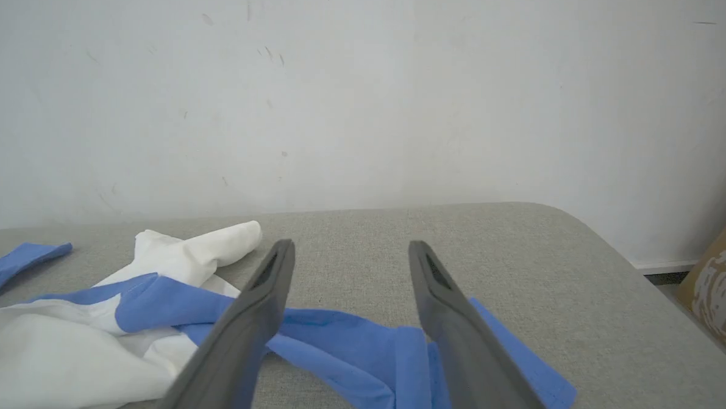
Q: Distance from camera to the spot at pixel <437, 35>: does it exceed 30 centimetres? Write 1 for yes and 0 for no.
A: 1
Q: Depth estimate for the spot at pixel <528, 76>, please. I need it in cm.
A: ~48.3 centimetres.
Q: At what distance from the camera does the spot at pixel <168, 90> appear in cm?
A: ~47.4 centimetres.
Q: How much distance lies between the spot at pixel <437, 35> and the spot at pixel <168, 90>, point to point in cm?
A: ~43.0 centimetres.
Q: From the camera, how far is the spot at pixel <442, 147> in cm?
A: ~54.5 centimetres.
